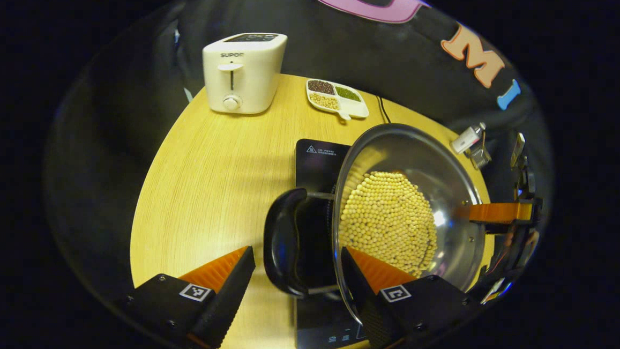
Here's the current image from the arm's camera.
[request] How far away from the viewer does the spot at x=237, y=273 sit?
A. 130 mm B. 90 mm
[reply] B. 90 mm
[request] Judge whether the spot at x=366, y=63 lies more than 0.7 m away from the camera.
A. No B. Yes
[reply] A. No
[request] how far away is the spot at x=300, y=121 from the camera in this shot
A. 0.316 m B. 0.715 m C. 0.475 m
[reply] A. 0.316 m
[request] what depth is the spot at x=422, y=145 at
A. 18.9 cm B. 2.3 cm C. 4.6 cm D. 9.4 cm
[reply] A. 18.9 cm
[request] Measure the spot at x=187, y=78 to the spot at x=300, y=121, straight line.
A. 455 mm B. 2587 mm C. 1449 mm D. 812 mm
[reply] A. 455 mm
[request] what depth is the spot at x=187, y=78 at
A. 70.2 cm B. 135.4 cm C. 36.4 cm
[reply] C. 36.4 cm
